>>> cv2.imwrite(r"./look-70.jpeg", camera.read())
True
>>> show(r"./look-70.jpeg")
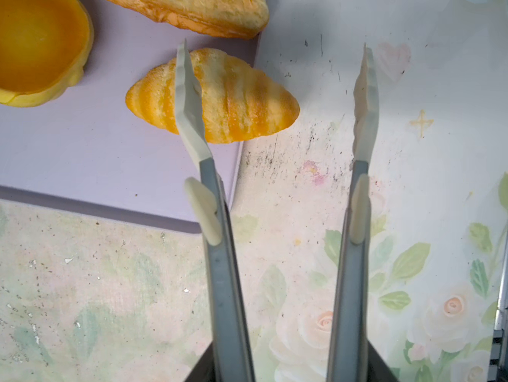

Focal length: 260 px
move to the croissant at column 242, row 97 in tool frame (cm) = 3.0 to the left, 6.6 up and 14.6 forward
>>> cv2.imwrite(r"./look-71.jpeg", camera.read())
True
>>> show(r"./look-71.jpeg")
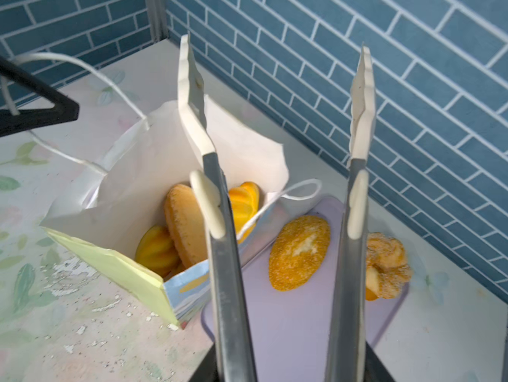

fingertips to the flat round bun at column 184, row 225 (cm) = 32.0
